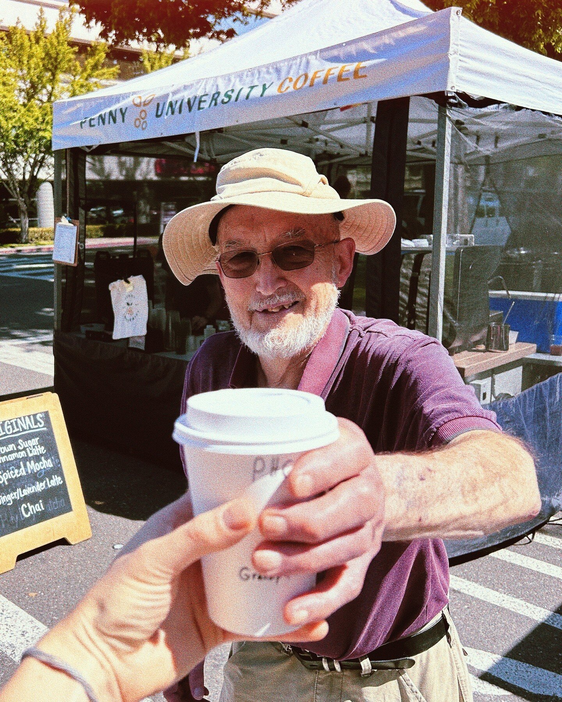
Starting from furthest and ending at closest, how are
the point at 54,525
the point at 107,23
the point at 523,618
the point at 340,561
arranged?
the point at 107,23 → the point at 54,525 → the point at 523,618 → the point at 340,561

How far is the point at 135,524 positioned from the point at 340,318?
3.45 metres

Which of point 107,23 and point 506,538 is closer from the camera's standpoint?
point 506,538

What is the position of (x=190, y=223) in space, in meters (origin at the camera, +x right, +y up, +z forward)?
(-0.26, 0.37, 1.95)

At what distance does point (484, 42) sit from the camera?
3.72 m

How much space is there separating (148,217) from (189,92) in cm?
447

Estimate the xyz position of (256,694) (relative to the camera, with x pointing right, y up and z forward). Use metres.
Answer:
(-0.06, -0.83, 1.65)

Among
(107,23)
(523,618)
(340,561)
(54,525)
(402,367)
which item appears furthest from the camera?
(107,23)

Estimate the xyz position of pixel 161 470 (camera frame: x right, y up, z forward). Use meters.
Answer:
(-1.01, -1.01, 5.74)

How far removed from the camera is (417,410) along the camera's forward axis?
4.69ft

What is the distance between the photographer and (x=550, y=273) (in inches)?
187

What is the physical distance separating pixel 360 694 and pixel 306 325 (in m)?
0.87

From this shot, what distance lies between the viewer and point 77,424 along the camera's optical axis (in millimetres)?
6625

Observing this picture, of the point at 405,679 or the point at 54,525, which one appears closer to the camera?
the point at 405,679

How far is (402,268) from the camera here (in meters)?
5.02

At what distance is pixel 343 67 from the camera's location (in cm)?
406

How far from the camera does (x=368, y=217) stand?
6.60ft

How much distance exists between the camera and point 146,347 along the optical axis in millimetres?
5980

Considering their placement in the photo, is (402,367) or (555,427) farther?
(555,427)

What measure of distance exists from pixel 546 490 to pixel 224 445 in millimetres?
4368

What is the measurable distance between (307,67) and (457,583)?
129 inches

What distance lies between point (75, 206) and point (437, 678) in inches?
229

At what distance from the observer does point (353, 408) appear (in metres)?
1.60
